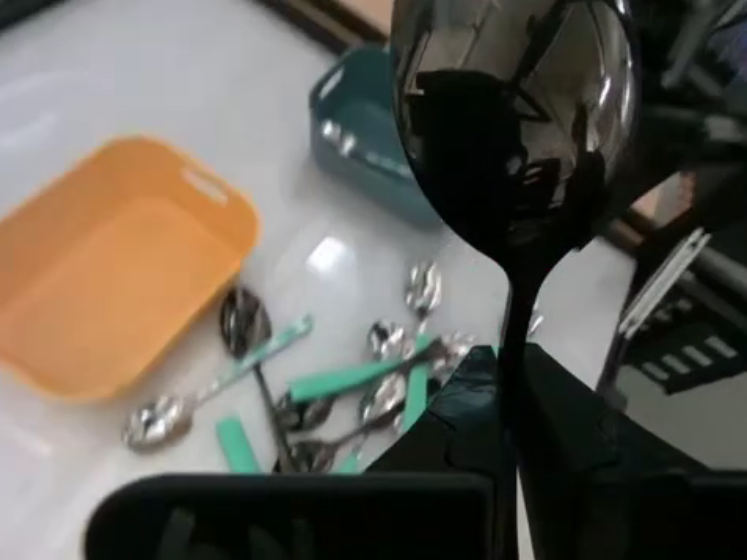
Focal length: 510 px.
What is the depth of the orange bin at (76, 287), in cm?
38.8
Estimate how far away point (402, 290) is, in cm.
54.5
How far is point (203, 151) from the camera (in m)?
0.530
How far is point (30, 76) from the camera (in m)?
0.496
